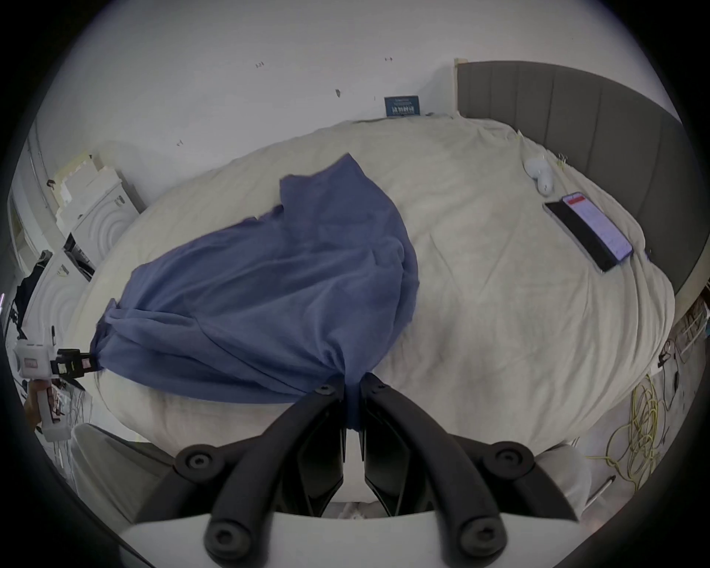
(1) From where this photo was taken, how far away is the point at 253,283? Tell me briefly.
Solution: The point at 253,283 is at a depth of 22.9 centimetres.
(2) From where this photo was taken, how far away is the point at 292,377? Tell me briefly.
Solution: The point at 292,377 is at a depth of 16.2 centimetres.
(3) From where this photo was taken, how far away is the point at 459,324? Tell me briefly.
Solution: The point at 459,324 is at a depth of 16.8 centimetres.
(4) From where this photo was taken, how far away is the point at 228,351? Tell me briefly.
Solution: The point at 228,351 is at a depth of 17.6 centimetres.
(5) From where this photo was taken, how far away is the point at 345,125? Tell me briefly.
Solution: The point at 345,125 is at a depth of 78.3 centimetres.
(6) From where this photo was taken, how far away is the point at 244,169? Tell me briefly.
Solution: The point at 244,169 is at a depth of 59.9 centimetres.
